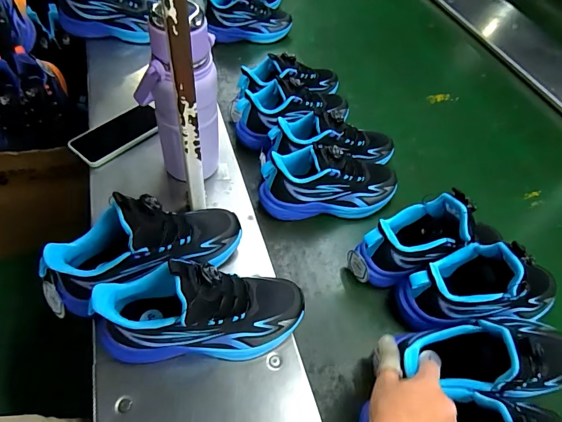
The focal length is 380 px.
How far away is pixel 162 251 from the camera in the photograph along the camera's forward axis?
44.6 centimetres

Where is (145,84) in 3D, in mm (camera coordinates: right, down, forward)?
(-170, -158, 473)

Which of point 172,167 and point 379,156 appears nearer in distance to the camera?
point 172,167

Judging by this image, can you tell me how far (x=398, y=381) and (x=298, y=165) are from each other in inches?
13.66

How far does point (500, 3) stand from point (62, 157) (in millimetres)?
1530

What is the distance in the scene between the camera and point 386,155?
69.0 cm

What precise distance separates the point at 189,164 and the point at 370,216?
320mm

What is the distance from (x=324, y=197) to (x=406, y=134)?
298mm

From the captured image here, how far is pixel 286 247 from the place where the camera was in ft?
1.94

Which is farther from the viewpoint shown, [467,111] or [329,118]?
[467,111]

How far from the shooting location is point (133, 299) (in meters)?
0.44

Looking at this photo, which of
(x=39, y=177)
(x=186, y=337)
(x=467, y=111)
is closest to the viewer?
(x=186, y=337)

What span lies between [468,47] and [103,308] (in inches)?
42.63

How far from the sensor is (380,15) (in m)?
1.09

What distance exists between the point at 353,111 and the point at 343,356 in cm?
51.4

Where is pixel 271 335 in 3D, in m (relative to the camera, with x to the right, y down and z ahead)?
(-0.012, 0.146, 0.444)

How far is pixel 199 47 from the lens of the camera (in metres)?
0.46

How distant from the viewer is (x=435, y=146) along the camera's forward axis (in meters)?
0.79

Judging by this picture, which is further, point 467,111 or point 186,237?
point 467,111

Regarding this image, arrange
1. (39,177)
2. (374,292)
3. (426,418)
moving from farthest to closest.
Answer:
1. (39,177)
2. (374,292)
3. (426,418)

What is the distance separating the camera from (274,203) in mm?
592

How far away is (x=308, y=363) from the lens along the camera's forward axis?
1.583ft

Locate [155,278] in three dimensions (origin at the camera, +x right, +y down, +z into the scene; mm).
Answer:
(-143, 77, 429)
